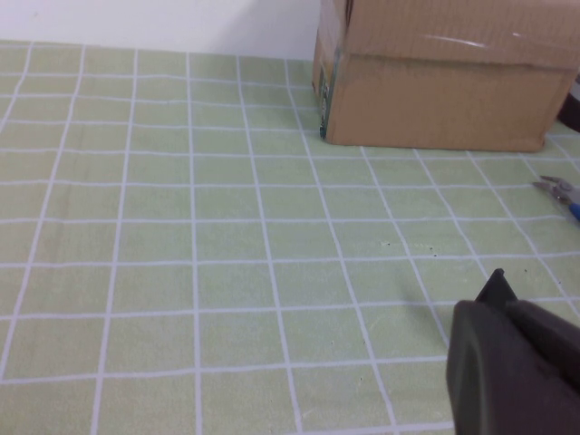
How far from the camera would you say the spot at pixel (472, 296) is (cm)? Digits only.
36.2
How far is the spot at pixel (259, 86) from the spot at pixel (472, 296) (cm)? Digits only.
29.8
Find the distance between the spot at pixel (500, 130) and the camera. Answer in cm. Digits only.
47.6
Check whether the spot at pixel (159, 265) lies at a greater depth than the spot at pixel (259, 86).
No.
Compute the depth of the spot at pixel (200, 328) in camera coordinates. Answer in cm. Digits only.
32.1
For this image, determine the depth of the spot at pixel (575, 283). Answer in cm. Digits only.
38.0
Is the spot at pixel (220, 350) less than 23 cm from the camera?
No.
